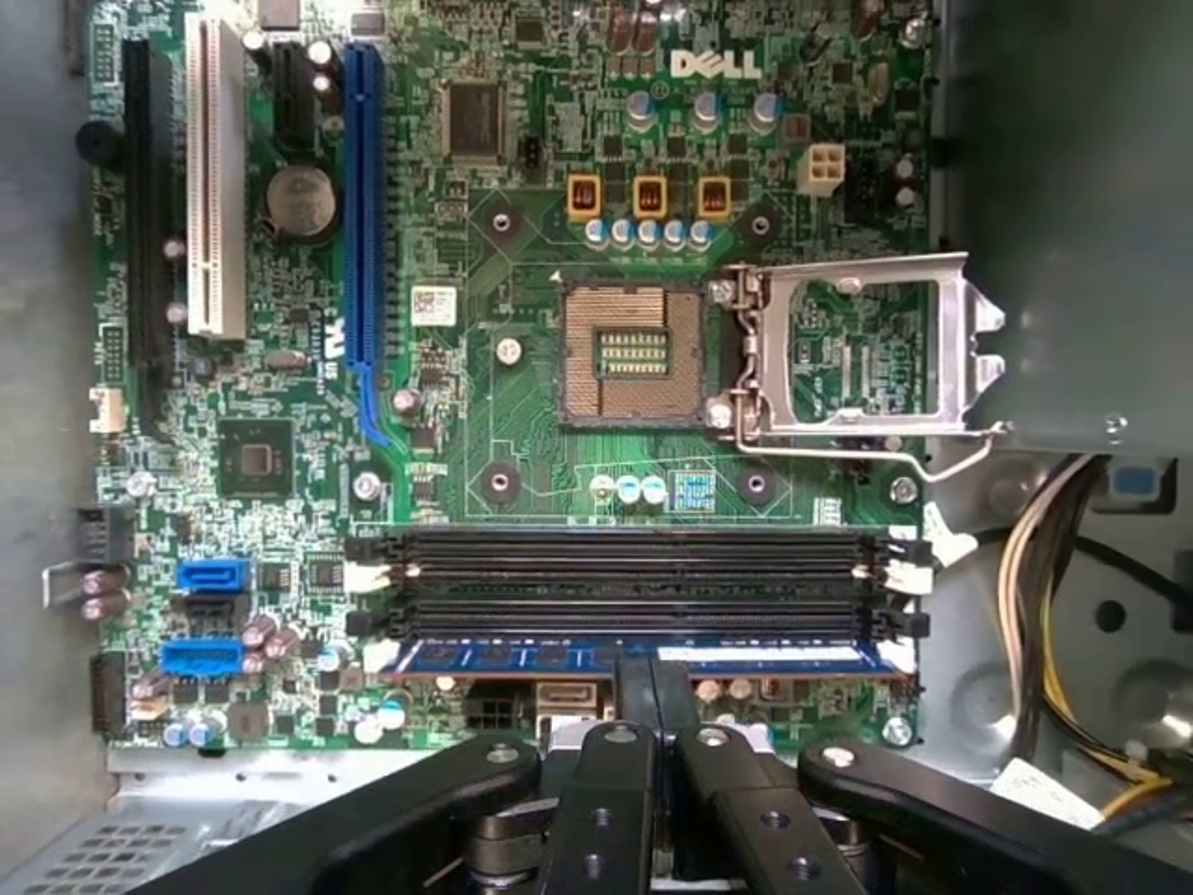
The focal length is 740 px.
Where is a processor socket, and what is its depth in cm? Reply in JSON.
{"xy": [634, 353], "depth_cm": 21.4}
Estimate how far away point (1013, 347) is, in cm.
18.5
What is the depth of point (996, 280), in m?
0.194
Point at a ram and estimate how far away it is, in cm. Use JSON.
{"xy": [783, 653], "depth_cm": 19.9}
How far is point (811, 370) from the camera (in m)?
0.216
